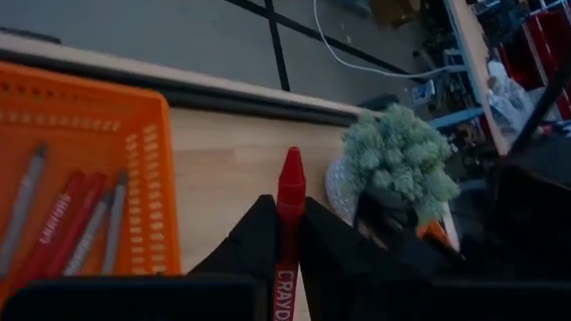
up-down alignment to the crayon bin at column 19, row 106, tool frame (cm) ... 1.7 up
gripper advance to level with the small green potted plant (cm) ... 22.8
approach-axis distance from the jaw tips to the crayon bin (cm) ... 10.3
the red crayon at column 290, row 203 up/down offset (gripper frame) (cm) ... 1.3 up
